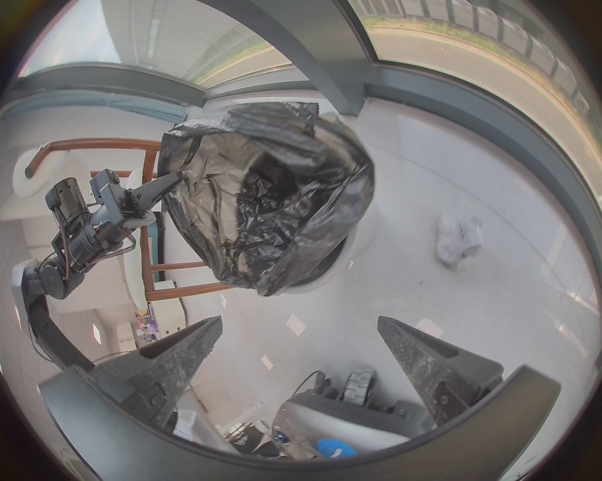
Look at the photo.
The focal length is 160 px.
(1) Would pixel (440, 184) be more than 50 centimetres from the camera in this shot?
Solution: No
